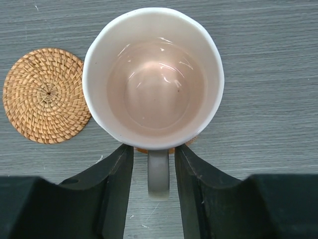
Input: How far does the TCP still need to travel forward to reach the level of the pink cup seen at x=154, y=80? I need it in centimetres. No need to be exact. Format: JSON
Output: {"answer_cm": 5}
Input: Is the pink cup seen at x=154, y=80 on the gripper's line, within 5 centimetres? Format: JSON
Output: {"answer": true}
